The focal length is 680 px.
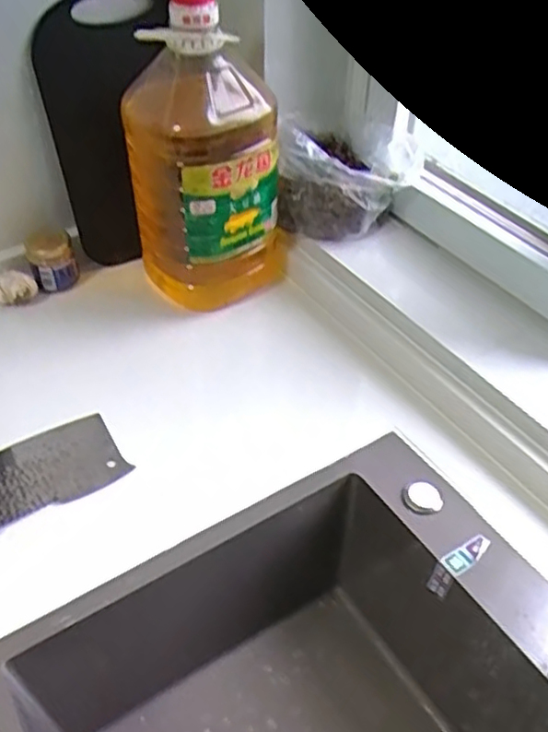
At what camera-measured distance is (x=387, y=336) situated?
82.1cm

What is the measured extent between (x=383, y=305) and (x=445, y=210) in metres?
0.13

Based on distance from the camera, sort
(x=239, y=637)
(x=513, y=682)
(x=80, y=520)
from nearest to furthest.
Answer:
(x=513, y=682) → (x=239, y=637) → (x=80, y=520)

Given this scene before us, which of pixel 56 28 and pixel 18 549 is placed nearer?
pixel 56 28

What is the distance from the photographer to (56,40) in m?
0.70

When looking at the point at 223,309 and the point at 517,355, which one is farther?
the point at 223,309

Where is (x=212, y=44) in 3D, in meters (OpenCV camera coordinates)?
(-0.059, -0.307, 0.661)

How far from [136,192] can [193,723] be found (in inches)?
22.96

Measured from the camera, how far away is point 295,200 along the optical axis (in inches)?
32.00

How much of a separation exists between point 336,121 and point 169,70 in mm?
270

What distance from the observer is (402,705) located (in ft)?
2.40

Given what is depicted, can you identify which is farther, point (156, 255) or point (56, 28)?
point (156, 255)

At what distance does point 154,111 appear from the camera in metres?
0.70

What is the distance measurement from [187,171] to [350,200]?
0.664ft

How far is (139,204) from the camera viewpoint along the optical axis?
0.79m

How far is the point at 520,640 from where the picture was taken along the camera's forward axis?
1.832ft

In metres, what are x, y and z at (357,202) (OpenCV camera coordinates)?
(0.097, -0.189, 0.799)

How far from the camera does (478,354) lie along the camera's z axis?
0.74 meters

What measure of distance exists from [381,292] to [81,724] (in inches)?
22.21

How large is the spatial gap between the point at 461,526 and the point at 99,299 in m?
0.56

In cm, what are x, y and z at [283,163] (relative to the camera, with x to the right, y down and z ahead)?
(1.1, -23.3, 79.4)

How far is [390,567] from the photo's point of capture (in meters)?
0.76

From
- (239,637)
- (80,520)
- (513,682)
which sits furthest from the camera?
(80,520)
